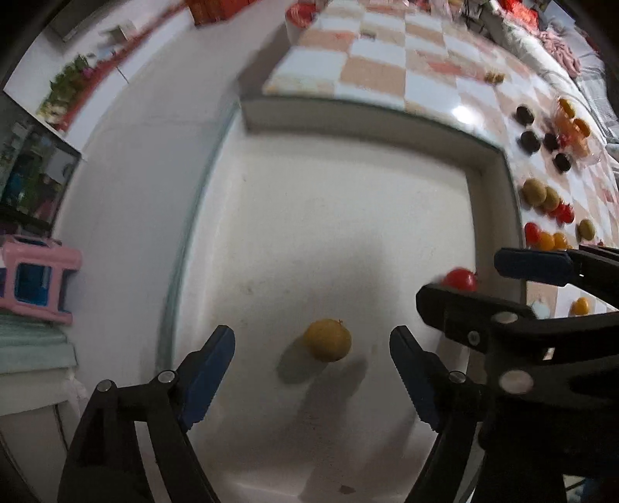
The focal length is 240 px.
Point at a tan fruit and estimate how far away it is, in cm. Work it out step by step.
Pixel: (327, 339)
Edge pixels: (309, 351), (345, 328)
Apparent span = sqrt((345 - 309)^2 + (351 - 328)^2) = 43 px
Physical span: about 2.2 cm
Distance = focal length * physical span / apparent span = 240 * 2.2 / 43 = 12.3 cm
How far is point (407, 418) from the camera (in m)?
0.125
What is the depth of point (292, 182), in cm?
15.7
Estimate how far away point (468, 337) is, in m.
0.061
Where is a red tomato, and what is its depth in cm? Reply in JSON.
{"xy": [459, 278], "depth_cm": 12.9}
